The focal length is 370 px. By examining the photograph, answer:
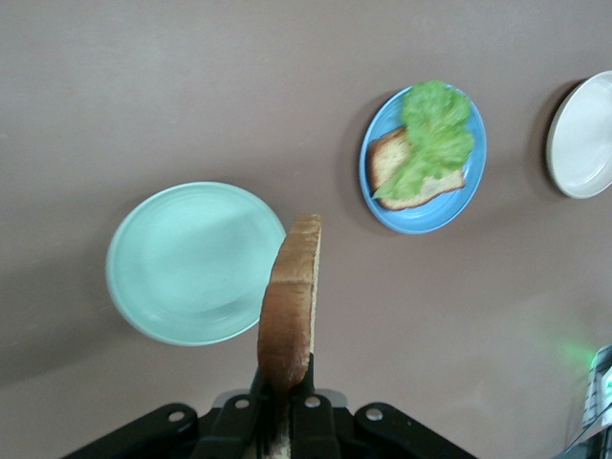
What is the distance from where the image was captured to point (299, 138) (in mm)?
449

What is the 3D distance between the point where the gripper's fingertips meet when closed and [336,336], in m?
0.398

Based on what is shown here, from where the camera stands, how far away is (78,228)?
39.3 cm

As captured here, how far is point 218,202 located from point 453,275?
39.3 cm

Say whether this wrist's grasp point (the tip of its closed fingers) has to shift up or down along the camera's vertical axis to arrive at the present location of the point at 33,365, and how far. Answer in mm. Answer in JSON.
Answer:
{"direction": "down", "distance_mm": 87}

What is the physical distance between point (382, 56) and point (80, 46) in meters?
0.330

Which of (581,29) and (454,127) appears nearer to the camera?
(454,127)

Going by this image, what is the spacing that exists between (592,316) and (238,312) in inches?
29.28

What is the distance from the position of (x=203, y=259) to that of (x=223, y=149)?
0.433 feet

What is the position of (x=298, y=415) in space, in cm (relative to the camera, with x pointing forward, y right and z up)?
(11.0, -0.3, -5.4)

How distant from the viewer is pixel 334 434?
0.096 meters

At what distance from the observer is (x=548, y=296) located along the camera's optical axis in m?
0.697

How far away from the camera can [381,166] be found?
0.476m

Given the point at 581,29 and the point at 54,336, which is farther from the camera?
the point at 581,29

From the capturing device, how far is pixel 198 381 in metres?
0.490

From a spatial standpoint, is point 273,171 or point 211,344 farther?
point 211,344

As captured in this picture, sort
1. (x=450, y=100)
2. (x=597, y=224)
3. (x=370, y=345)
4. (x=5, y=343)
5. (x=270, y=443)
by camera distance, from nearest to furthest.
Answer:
(x=270, y=443) < (x=5, y=343) < (x=450, y=100) < (x=370, y=345) < (x=597, y=224)

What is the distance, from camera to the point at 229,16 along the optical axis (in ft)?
1.272

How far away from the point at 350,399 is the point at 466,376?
0.781 feet

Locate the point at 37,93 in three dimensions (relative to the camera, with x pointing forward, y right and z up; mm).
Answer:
(349, -258, 134)

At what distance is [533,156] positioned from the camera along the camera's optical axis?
0.588 metres

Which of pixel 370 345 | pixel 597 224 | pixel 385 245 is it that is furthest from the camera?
pixel 597 224

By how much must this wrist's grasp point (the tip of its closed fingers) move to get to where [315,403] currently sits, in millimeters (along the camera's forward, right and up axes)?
(-48, 12, 9)

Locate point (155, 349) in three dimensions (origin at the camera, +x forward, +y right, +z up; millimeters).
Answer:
(458, -191, -144)

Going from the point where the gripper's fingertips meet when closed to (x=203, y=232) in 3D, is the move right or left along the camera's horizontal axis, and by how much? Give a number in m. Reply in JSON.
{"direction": "left", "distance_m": 0.114}

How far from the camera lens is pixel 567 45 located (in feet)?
1.809

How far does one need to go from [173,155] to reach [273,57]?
15.6cm
